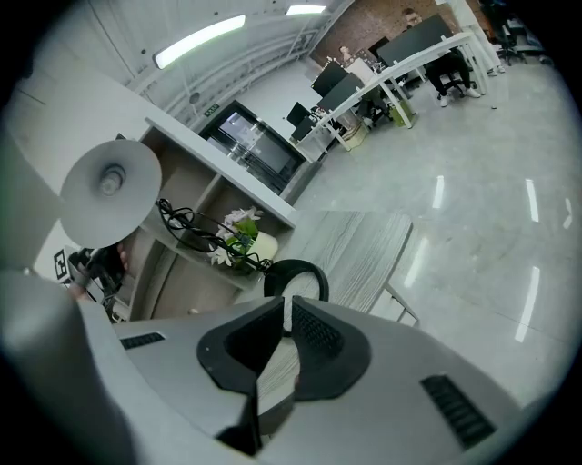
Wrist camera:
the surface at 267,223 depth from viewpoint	51.7 cm
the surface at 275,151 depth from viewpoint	321.8 cm
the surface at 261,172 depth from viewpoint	324.4 cm
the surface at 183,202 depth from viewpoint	41.5 cm
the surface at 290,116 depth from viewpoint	250.8 cm
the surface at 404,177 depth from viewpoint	106.3 cm
